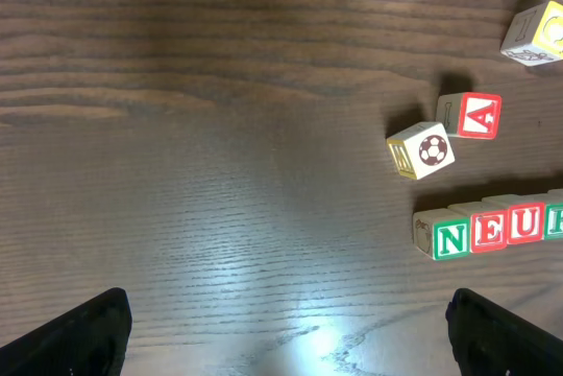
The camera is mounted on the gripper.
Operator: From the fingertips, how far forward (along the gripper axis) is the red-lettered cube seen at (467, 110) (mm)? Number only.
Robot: 160
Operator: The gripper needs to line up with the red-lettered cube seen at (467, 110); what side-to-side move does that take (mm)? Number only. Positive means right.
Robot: 125
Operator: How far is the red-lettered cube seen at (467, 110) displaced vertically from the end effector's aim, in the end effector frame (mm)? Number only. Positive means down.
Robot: -19
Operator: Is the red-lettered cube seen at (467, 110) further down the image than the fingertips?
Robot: no
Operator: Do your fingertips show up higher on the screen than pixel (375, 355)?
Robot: yes
